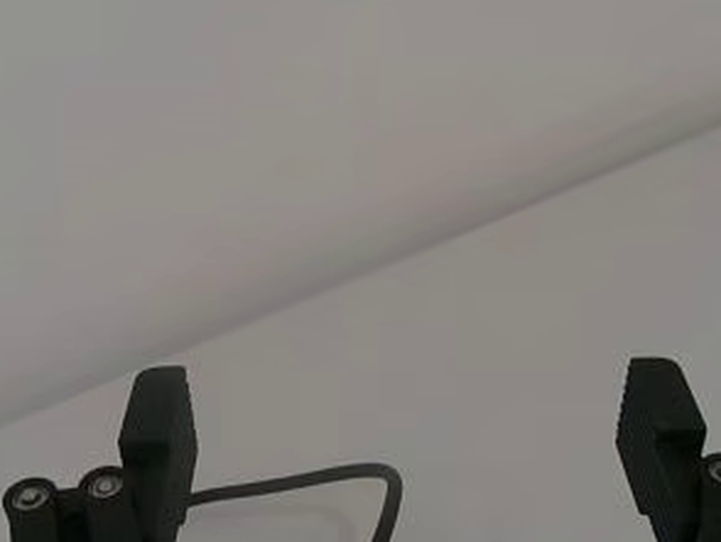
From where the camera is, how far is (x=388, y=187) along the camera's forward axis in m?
0.503

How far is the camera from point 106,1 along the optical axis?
1.359ft

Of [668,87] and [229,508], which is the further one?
[668,87]

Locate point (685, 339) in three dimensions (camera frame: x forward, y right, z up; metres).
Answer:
(0.436, 0.148, -0.031)

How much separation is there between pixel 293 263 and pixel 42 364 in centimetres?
13.0

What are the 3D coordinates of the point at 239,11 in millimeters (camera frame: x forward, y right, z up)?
(442, -54, 116)

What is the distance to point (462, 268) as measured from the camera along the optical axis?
0.519 m

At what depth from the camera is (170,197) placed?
450 millimetres

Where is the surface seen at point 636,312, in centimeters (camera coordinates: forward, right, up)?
(46.2, 13.3, -2.0)

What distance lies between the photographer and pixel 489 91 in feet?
1.690

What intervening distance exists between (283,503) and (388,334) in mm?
113

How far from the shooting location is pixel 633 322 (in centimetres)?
45.7

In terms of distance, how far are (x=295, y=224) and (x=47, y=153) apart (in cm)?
12.4

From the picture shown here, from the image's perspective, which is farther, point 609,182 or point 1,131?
point 609,182

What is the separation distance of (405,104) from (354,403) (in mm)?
153

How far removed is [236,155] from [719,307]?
0.779 ft

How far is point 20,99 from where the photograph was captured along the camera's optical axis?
1.341ft

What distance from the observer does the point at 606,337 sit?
45.4 cm

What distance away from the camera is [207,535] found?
407 millimetres

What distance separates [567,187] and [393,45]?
0.144 m
